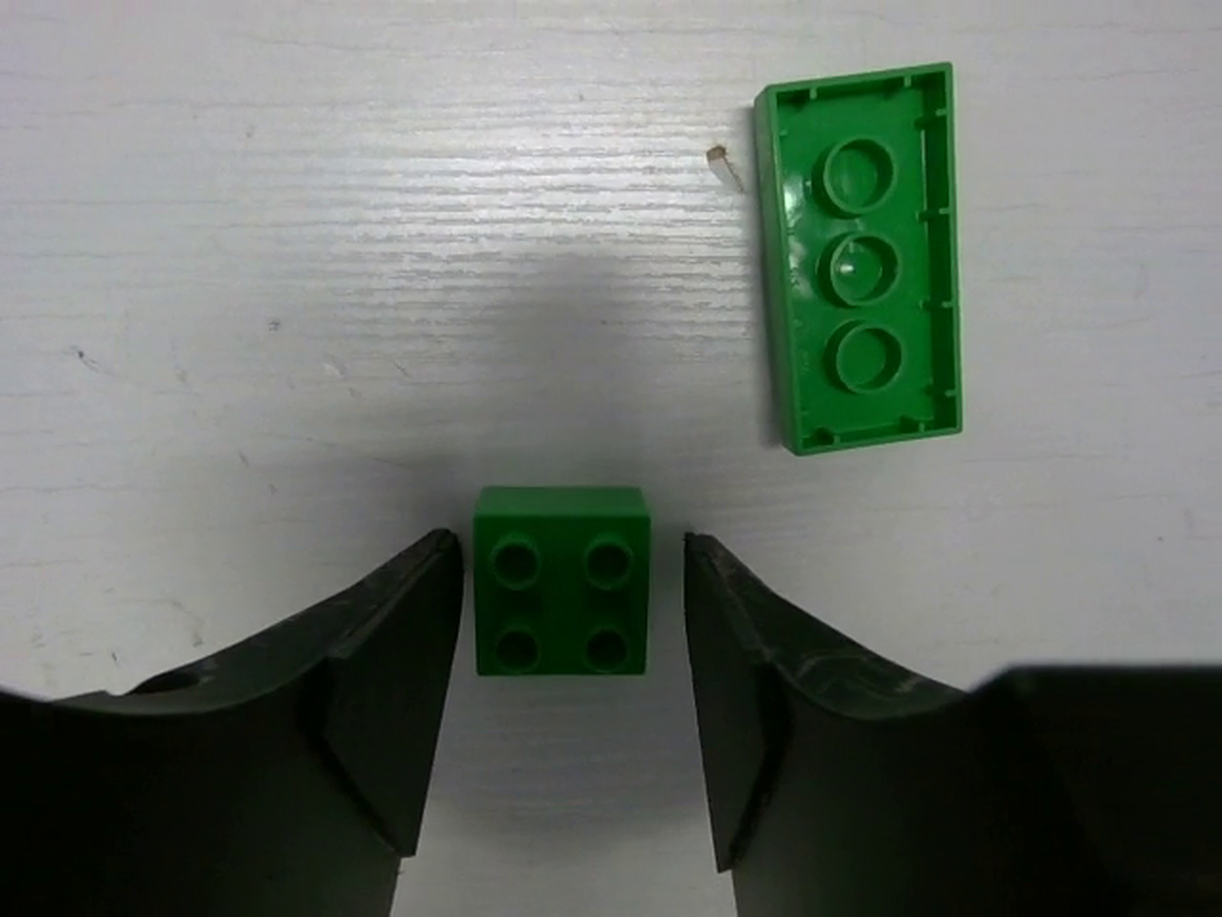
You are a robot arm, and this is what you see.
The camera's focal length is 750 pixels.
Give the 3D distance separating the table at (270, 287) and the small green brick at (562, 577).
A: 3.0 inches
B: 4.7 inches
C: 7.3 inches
A: 3.0 inches

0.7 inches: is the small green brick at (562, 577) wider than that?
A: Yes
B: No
A: Yes

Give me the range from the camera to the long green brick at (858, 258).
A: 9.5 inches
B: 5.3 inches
B: 5.3 inches

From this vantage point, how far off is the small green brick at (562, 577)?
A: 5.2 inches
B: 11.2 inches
A: 5.2 inches

